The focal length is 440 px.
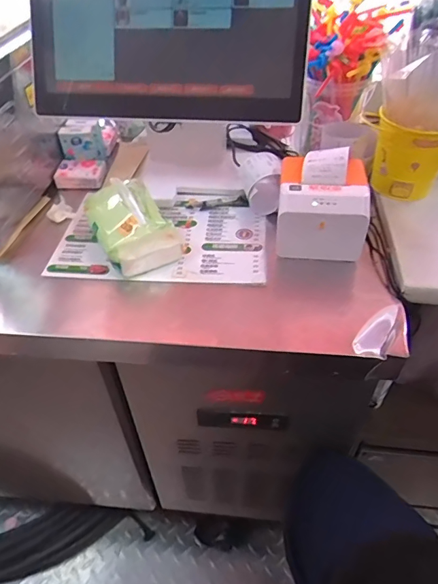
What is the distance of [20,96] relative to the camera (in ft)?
2.095

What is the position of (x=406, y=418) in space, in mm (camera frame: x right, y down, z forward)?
(342, 232, 798)

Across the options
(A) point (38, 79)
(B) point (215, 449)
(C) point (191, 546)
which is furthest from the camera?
(C) point (191, 546)

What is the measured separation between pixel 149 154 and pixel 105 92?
19.8 cm

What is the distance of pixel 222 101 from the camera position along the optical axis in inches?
23.13

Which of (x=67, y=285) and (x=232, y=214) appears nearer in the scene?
(x=67, y=285)

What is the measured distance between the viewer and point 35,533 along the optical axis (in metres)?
1.075

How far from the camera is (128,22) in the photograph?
584mm

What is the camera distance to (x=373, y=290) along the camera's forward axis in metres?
0.546

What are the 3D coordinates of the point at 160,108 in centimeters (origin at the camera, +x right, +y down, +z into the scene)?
(-8.1, -25.3, 60.3)

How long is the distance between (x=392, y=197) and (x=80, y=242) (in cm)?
46.2

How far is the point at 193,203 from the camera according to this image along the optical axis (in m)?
0.690

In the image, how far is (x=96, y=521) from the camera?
3.567 ft

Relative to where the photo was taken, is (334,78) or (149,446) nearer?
(334,78)

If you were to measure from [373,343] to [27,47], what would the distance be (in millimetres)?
612

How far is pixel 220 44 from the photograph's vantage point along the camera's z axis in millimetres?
598

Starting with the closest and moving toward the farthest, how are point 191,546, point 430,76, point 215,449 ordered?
point 430,76 < point 215,449 < point 191,546

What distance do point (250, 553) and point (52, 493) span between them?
534 mm

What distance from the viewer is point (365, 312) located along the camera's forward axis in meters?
0.517

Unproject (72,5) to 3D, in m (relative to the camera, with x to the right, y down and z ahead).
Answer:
(-0.198, -0.388, 0.591)

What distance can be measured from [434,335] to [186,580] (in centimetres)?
77.6

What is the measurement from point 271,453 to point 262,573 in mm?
464

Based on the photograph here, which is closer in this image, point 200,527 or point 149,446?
point 149,446
